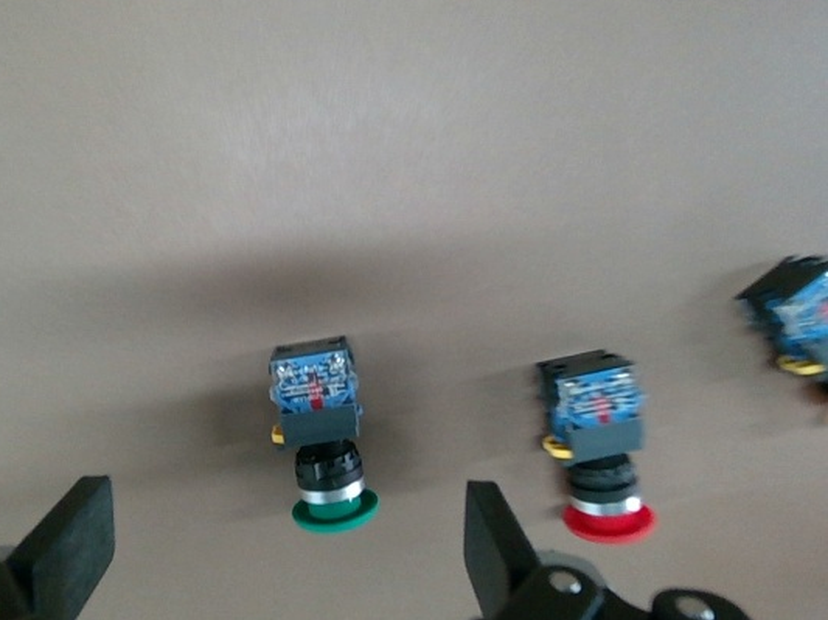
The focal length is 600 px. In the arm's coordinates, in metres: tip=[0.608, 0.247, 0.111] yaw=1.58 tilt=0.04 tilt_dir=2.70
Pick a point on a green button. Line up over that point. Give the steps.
Green button: pixel (331, 438)
Where the gripper would land: (303, 401)
Offset right in the picture: about 0.012 m
Offset up in the picture: about -0.017 m
Picture right, in the arm's axes = (cos(yaw), sin(yaw)) = (cos(1.58), sin(1.58)) = (-0.009, 1.000)
Picture up, in the arm's axes = (-sin(yaw), cos(yaw)) = (-1.000, -0.009)
Move = offset right * picture right + offset up * picture up = 0.012 * (-0.009, 1.000) + (-0.017) * (-1.000, -0.009) = (0.017, 0.012) m
Target = tip + move = (0.608, 0.247) + (0.017, 0.012) = (0.625, 0.259) m
Length of the move = sqrt(0.017^2 + 0.012^2) = 0.021 m
Lined up before the move (within 0.02 m)? 0.021 >= 0.02, so no
